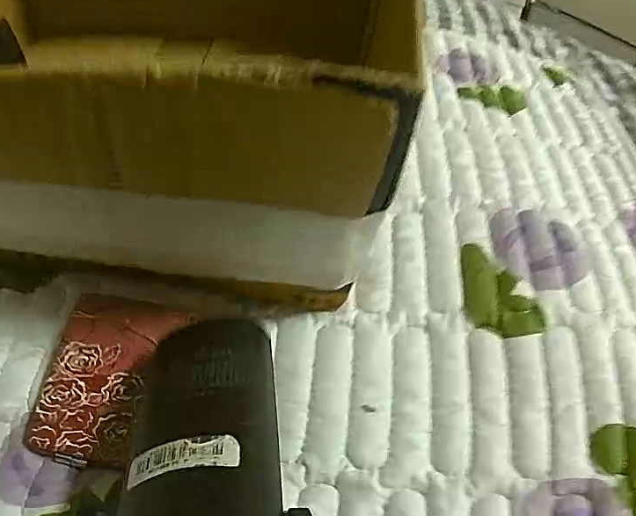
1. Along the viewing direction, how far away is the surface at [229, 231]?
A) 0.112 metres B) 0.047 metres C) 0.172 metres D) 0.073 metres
C
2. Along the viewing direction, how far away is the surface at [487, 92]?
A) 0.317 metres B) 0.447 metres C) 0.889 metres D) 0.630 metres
A
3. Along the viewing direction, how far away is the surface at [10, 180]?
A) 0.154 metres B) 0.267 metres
A
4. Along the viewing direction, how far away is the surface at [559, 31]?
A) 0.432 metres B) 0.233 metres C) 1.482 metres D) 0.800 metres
C
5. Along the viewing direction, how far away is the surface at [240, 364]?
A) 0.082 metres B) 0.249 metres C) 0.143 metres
C
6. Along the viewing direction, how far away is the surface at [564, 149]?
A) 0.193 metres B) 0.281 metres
B
